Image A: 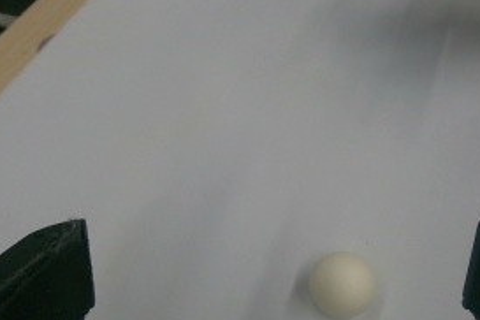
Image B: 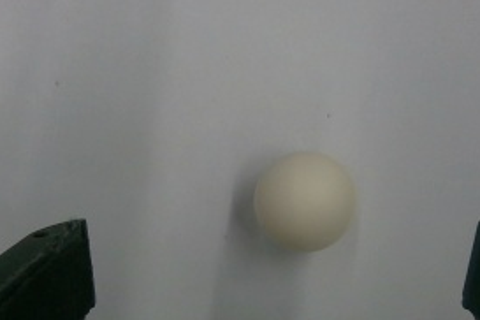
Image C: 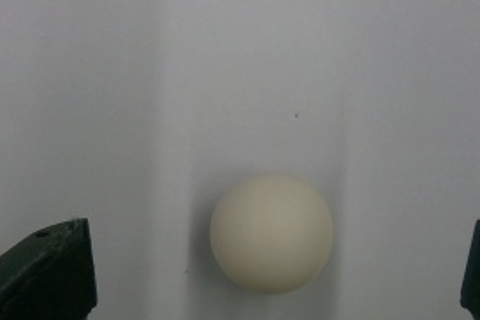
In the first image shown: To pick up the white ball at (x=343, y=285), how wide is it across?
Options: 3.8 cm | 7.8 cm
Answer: 3.8 cm
